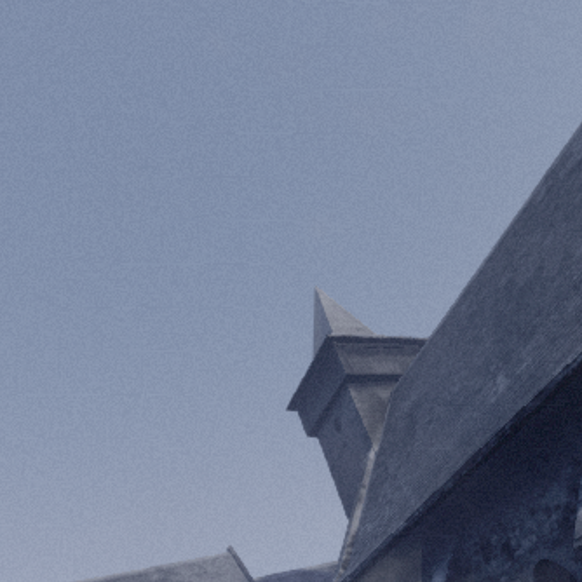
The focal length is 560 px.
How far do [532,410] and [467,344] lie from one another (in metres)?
5.28

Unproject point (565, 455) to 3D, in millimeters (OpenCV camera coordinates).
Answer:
(4353, 2654, 8640)

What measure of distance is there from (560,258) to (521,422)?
367 centimetres

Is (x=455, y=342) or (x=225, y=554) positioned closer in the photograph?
(x=455, y=342)

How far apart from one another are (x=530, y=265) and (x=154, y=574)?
69.9ft

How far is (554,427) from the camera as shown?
885 cm

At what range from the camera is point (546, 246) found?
1199 centimetres

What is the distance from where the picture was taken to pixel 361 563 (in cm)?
1236

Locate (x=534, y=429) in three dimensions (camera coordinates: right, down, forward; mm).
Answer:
(4091, 2379, 9208)

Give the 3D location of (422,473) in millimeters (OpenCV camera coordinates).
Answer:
(3020, 4233, 12431)

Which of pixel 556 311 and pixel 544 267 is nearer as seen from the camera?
pixel 556 311

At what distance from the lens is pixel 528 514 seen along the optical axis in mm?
9162

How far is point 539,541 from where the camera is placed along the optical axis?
8939 millimetres

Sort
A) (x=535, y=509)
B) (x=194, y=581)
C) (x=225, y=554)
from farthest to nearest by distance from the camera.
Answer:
(x=225, y=554), (x=194, y=581), (x=535, y=509)

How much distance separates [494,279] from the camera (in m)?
14.4

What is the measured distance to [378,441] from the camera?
58.6 ft

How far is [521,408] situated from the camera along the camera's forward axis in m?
8.83

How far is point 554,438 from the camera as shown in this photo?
8.84 metres

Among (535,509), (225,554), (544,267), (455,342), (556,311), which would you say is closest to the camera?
(535,509)

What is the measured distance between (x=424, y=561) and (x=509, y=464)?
3441mm

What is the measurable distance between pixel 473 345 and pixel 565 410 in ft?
15.7

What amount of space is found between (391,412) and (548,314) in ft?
29.3

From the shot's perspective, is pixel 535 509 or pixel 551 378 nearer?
pixel 551 378
